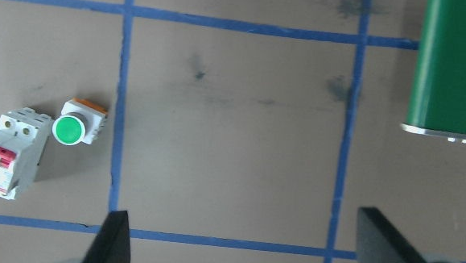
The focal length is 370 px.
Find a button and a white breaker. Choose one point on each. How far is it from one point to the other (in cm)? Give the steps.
Button: pixel (70, 129), depth: about 36.5 cm
White breaker: pixel (3, 156), depth: about 34.4 cm
Offset across the image: about 5.9 cm
Depth offset = 36.5 - 34.4 = 2.1 cm
Total distance = sqrt(offset across the image^2 + depth offset^2) = sqrt(5.9^2 + 2.1^2) = 6.3 cm
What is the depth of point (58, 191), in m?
0.403
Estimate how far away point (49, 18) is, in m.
0.381
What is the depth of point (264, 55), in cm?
39.2
